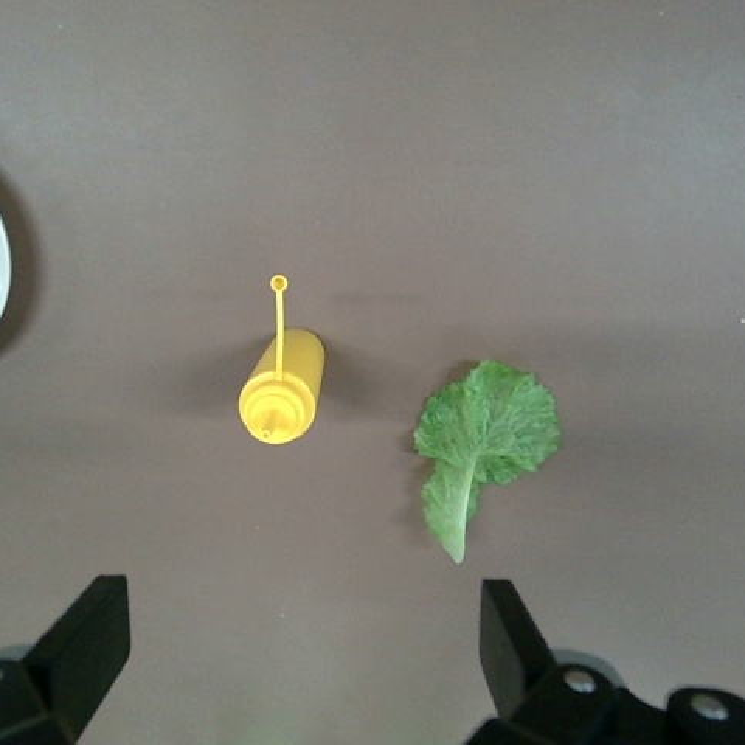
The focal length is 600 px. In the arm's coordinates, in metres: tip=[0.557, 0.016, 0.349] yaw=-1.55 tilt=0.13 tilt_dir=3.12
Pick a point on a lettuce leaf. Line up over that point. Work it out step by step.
Lettuce leaf: pixel (489, 427)
Where the gripper would land: (334, 345)
Error right in the picture ~ 0.130 m
Error up in the picture ~ -0.069 m
Picture right, in the arm's axes = (cos(yaw), sin(yaw)) = (cos(-1.55), sin(-1.55)) = (0.021, -1.000)
Picture up, in the arm's axes = (-sin(yaw), cos(yaw)) = (1.000, 0.021)
Move = error right * picture right + error up * picture up = 0.130 * (0.021, -1.000) + (-0.069) * (1.000, 0.021) = (-0.066, -0.131) m
Goal = tip + move = (0.557, 0.016) + (-0.066, -0.131) = (0.491, -0.115) m
Length of the move = sqrt((-0.066)**2 + (-0.131)**2) = 0.147 m
Lined up to begin with (within 0.02 m)? 0.147 >= 0.02, so no
